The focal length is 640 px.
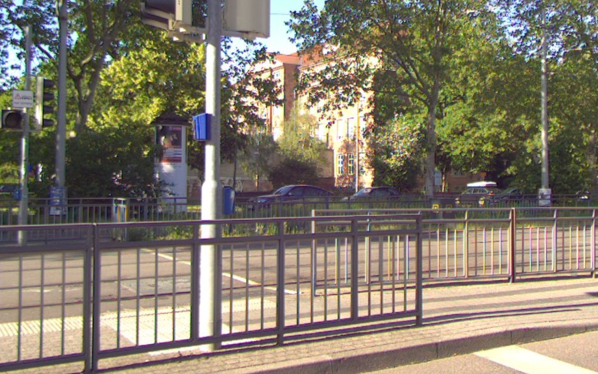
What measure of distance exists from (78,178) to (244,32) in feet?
59.7

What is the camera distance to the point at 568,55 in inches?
1770

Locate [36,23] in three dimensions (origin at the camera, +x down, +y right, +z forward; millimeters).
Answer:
(-5880, -9799, 23797)

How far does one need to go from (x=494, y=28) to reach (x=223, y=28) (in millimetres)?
34614

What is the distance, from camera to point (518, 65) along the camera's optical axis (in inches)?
1521

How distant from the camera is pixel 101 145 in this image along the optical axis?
22583mm

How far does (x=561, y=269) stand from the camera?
9.10 m

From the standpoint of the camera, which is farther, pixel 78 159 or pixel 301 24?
pixel 301 24

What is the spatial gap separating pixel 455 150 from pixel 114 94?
30576 millimetres

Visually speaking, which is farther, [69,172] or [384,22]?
[384,22]

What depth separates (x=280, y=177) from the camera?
44.5 metres

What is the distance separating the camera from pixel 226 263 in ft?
32.0

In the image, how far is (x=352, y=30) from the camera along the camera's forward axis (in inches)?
1331

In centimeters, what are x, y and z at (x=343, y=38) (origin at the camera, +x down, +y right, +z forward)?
(-747, 235, 3304)

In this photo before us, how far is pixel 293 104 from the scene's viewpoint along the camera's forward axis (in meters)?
75.0

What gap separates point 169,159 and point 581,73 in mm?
23565

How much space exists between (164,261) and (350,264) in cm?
283

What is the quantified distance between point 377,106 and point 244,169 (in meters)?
38.0

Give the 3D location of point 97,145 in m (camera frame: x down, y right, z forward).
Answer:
(-1.42, -7.06, 22.45)

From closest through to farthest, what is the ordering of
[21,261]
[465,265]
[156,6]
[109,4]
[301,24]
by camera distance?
[156,6] → [465,265] → [21,261] → [109,4] → [301,24]

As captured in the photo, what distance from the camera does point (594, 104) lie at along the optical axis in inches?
1608

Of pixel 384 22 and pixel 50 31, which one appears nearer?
pixel 50 31

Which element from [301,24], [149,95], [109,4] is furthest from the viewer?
[149,95]
